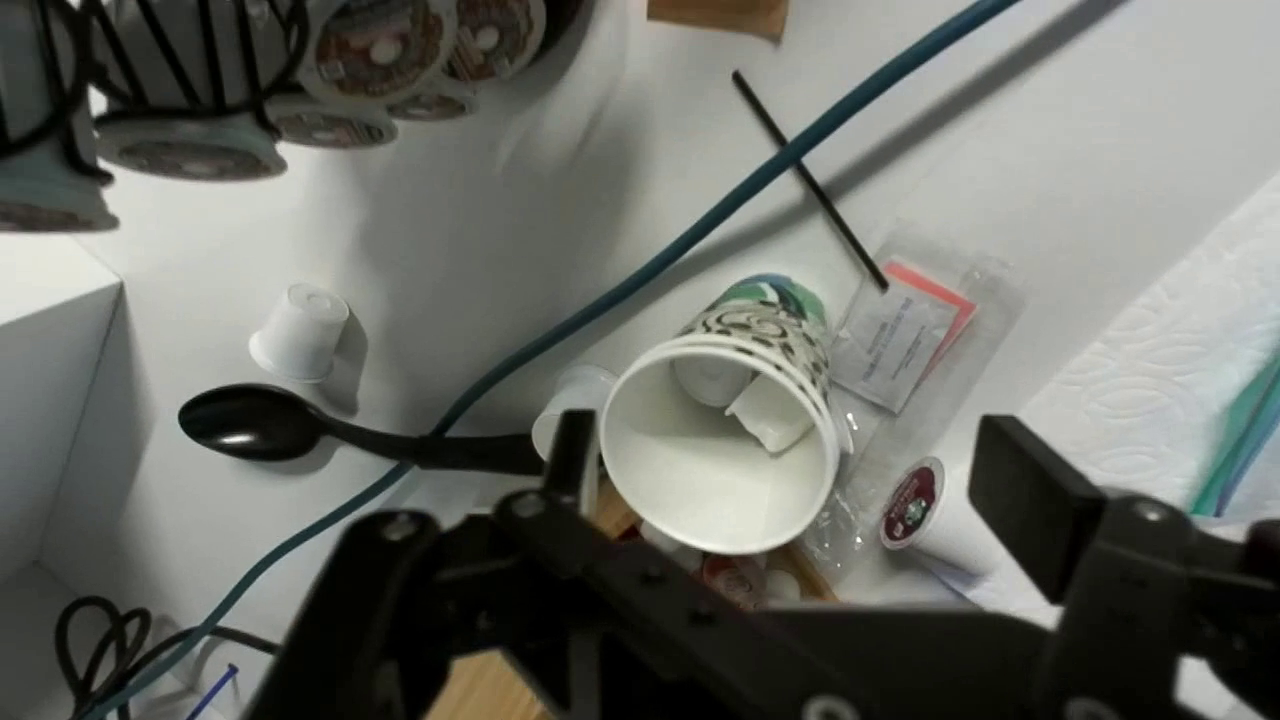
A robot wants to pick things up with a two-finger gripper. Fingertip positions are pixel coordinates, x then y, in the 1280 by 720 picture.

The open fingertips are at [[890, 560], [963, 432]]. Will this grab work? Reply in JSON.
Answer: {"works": true}

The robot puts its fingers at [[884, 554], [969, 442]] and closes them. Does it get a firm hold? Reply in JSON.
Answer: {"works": true}

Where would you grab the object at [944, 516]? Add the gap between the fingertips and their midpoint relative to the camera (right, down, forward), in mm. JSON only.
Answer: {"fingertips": [[866, 484], [1038, 552]], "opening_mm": 87, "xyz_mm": [153, 78, 367]}

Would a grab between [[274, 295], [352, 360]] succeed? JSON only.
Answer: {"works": true}

